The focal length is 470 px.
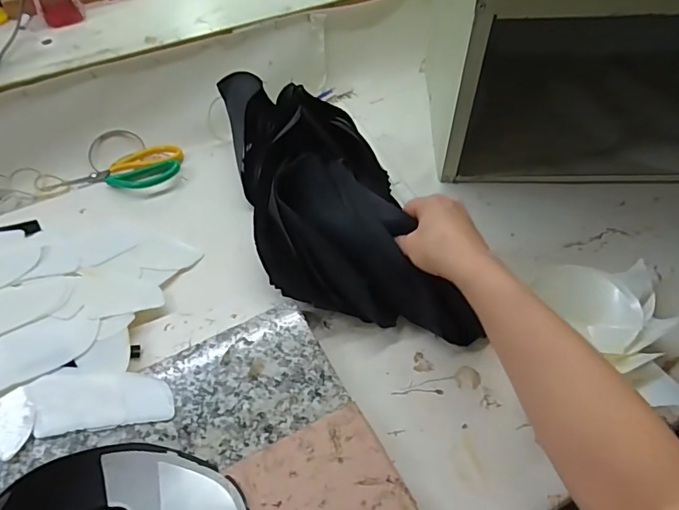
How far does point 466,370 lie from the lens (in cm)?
48.7

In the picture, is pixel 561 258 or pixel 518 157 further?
pixel 518 157

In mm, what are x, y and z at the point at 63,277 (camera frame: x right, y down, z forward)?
(-315, 26, 542)

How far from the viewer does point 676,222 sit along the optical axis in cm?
59.1

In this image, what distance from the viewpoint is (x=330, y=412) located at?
0.439m

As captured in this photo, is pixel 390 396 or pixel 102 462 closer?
pixel 102 462

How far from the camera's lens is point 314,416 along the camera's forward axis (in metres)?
0.438

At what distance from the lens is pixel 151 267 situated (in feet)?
1.855

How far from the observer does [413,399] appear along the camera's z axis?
47.3 cm

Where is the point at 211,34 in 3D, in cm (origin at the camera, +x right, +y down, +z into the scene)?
(-19.4, -33.4, 71.9)

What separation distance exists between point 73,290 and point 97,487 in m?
0.227

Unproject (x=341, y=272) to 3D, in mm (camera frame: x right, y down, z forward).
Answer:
(2, 18, 491)

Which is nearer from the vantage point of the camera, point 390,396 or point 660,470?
point 660,470

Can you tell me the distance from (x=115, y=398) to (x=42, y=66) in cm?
50.4

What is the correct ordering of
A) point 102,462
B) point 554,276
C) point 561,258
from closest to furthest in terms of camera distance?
point 102,462 → point 554,276 → point 561,258

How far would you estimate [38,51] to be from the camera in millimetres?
703

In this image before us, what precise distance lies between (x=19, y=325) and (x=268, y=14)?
56.0 cm

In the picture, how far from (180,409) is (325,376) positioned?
0.139 m

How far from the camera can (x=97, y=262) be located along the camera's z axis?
56.1 cm

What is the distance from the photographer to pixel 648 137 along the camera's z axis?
2.181ft

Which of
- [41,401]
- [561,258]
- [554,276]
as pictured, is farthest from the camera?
[561,258]

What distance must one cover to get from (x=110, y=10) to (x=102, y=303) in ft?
1.712

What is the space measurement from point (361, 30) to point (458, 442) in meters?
0.694
